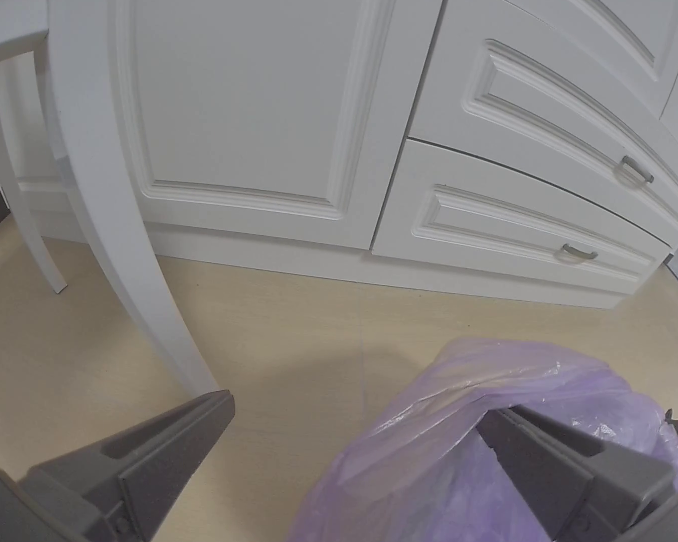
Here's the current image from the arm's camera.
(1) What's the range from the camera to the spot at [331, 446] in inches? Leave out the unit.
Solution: 10.6
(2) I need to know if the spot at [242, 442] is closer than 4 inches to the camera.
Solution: no
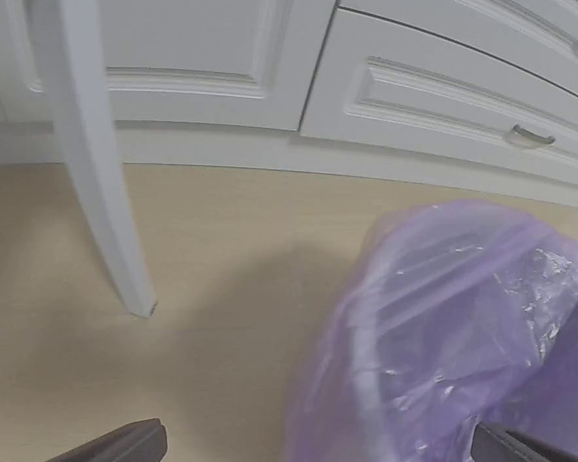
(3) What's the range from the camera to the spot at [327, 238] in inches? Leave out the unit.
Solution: 18.6
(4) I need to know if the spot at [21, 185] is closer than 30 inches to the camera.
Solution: yes
